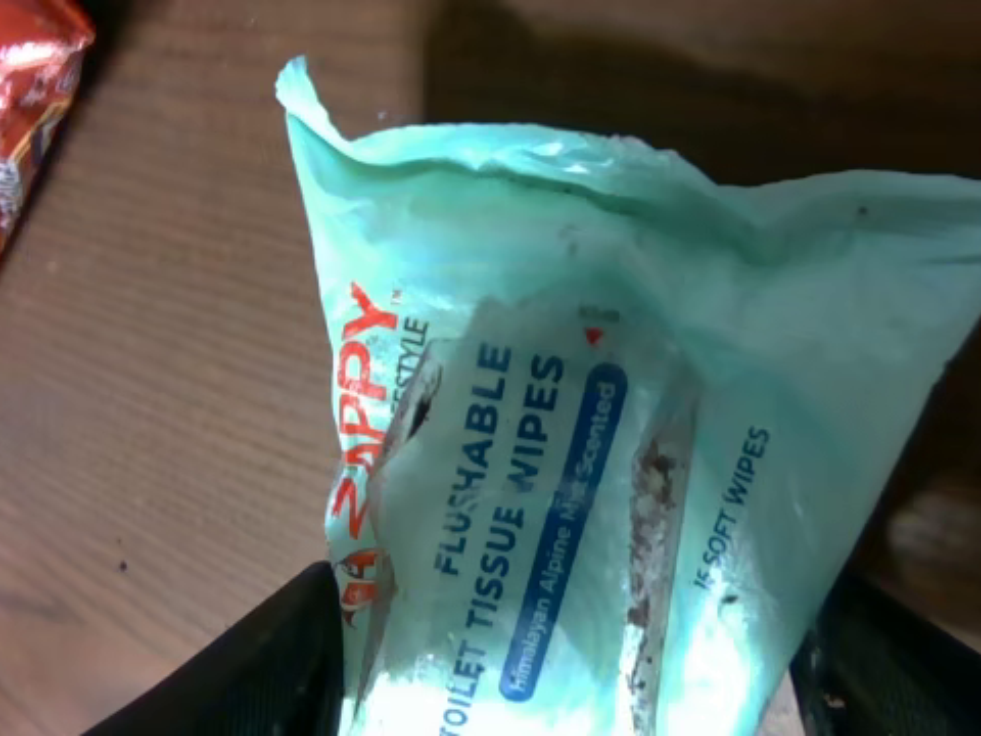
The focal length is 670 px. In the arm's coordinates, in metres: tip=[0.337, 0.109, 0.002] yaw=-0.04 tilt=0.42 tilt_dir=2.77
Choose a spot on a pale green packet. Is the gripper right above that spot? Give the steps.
Pale green packet: at (814, 283)
Where the gripper would land: (546, 608)
Gap right in the image ≈ 0.031 m
Gap up in the image ≈ 0.049 m
Image right, in the arm's axes = (cos(yaw), sin(yaw)) = (cos(-0.04), sin(-0.04)) = (0.999, -0.040)
Image up, in the arm's axes = (-sin(yaw), cos(yaw)) = (0.040, 0.999)
Move = gap right × image right + gap up × image up = 0.031 × (0.999, -0.040) + 0.049 × (0.040, 0.999) = (0.033, 0.048) m
Goal = tip + move = (0.337, 0.109) + (0.033, 0.048) = (0.370, 0.157) m
Distance to move = √(0.033² + 0.048²) = 0.058 m
Lined up (within 0.02 m)? 0.058 ≥ 0.02, so no
